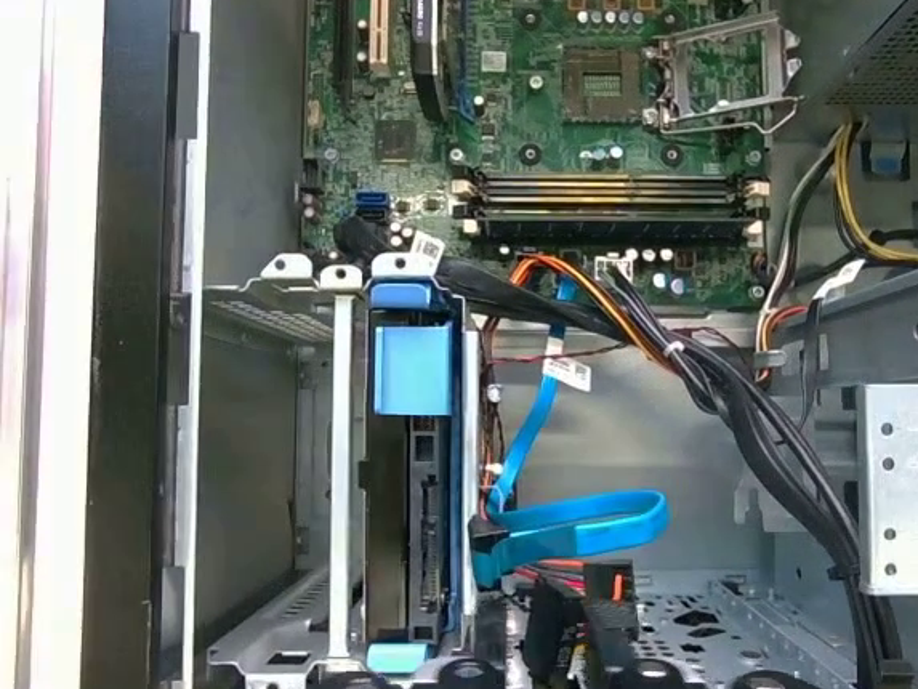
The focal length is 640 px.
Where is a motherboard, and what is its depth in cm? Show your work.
Location: (486, 120)
Opposite edges: (305, 150), (765, 150)
Apparent size = 765 - 305 = 460 px
Physical size ~ 24.3 cm
Distance from the camera = focal length * physical size / apparent size = 640 * 24.3 / 460 = 33.8 cm
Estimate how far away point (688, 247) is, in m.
0.33
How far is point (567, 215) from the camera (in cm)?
31.2
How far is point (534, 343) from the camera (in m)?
0.34
